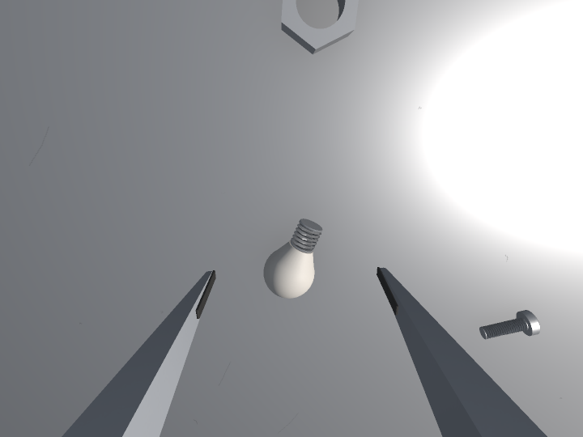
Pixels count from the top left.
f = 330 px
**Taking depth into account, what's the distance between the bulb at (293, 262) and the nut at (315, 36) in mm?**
107

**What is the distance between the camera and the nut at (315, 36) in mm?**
144

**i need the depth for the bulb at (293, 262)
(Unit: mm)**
172

